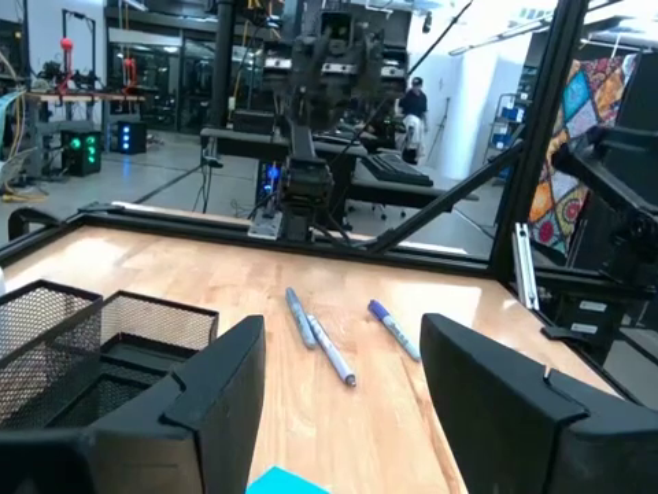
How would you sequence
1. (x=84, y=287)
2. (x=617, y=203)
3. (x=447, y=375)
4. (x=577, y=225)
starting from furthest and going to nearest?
(x=577, y=225) > (x=617, y=203) > (x=84, y=287) > (x=447, y=375)

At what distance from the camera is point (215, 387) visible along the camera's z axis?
68 mm

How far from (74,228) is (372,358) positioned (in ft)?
1.734

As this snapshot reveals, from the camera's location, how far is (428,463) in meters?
0.337

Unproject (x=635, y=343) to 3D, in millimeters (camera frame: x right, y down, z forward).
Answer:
(1760, 558, 2651)

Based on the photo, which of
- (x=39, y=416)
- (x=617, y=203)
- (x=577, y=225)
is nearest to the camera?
(x=39, y=416)

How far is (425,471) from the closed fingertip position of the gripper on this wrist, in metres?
0.271

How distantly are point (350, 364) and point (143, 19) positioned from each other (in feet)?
17.583

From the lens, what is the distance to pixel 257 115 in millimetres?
1207

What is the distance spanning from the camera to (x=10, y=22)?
4.021 m

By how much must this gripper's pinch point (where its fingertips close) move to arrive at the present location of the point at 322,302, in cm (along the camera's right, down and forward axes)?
(-1.2, 5.3, 47.4)

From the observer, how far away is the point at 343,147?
3.958ft

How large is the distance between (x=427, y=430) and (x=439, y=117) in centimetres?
507.3

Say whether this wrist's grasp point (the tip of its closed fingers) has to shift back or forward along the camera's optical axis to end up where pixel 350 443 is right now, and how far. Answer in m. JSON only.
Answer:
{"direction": "forward", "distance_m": 0.231}

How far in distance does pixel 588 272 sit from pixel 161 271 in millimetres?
741

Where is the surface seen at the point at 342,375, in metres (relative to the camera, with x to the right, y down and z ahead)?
(0.012, 0.121, 0.420)

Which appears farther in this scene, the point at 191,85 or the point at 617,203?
the point at 191,85

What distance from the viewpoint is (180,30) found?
186.72 inches

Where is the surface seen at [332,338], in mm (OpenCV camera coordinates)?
(3, 102, 495)

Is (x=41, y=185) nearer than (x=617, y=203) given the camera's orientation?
No

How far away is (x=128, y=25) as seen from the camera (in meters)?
4.672

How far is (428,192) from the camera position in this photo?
3.999ft

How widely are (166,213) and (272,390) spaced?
52.5cm

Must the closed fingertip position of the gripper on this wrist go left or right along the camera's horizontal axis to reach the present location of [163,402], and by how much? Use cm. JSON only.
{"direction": "left", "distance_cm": 2.7}

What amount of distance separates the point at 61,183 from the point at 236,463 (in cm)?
466.6

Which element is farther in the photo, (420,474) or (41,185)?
(41,185)

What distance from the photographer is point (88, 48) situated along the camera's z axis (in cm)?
464.2
